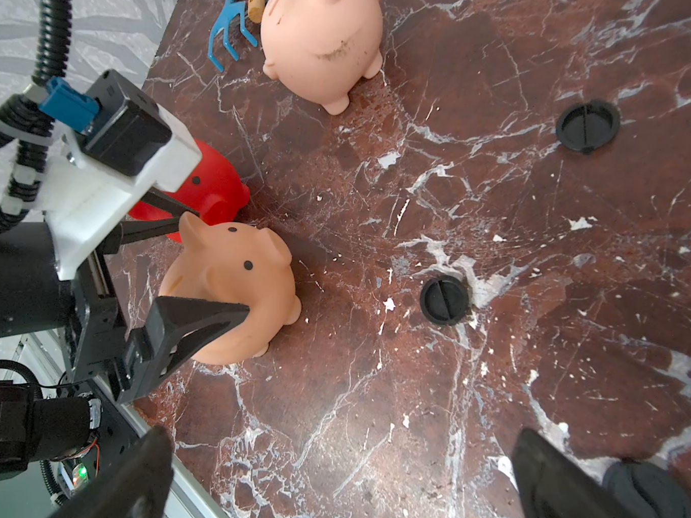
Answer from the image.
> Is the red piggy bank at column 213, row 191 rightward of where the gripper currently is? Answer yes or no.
no
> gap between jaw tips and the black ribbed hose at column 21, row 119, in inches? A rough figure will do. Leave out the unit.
7
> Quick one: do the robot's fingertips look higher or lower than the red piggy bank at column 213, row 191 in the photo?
lower
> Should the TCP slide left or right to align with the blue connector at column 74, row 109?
left
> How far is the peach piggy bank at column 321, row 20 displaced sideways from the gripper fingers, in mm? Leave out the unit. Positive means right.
-17
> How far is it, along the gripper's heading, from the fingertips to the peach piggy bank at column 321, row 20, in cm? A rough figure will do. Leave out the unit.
27
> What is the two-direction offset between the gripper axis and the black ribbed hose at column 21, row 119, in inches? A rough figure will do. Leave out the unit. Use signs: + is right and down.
[-5, -3]
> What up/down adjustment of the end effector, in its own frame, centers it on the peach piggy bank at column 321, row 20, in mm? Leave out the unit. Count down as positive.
-119
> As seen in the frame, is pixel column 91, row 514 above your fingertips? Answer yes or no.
no
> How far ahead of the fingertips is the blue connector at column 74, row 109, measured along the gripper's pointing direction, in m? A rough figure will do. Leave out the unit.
0.09
